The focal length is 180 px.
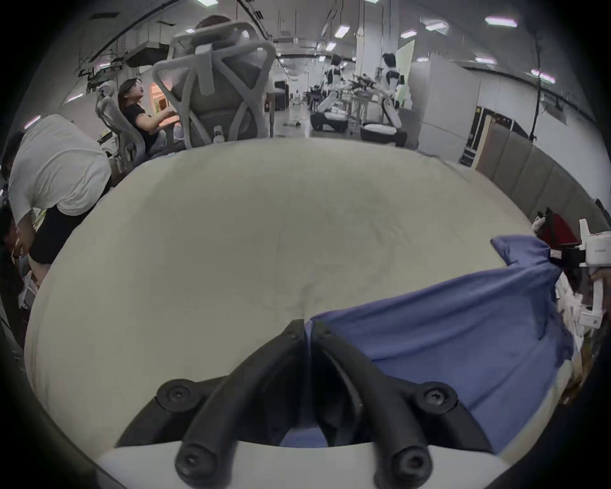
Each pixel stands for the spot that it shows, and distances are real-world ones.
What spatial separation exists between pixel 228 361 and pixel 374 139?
2863mm

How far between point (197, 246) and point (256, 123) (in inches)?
32.53

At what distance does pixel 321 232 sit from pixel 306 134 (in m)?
3.051

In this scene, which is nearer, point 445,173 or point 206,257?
point 206,257

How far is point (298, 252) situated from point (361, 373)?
0.190 meters

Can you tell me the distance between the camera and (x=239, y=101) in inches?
23.76

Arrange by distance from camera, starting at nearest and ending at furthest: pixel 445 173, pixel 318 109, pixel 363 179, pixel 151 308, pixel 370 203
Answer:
pixel 151 308
pixel 370 203
pixel 363 179
pixel 445 173
pixel 318 109

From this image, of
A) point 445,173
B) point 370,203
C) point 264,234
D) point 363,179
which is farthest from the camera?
point 445,173

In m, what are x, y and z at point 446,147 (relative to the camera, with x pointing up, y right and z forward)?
(1.607, 2.318, 2.106)

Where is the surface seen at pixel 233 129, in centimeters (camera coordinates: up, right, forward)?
(54.1, -34.0, 69.4)

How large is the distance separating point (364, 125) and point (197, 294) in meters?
2.968

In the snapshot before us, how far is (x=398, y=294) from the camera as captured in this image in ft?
0.656

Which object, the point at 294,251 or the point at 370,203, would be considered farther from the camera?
the point at 370,203

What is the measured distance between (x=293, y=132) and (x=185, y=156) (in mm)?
2792

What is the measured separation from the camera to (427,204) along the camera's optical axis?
13.96 inches

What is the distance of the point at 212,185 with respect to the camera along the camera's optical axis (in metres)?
0.387

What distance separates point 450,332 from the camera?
144 mm

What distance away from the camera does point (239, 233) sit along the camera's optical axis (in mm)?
270

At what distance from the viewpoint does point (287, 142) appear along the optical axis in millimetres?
639

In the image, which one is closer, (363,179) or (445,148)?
(363,179)

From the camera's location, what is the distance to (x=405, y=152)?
0.672 metres

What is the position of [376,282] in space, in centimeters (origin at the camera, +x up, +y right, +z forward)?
(-4.7, 8.8, 21.4)

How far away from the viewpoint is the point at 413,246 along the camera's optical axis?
0.259m
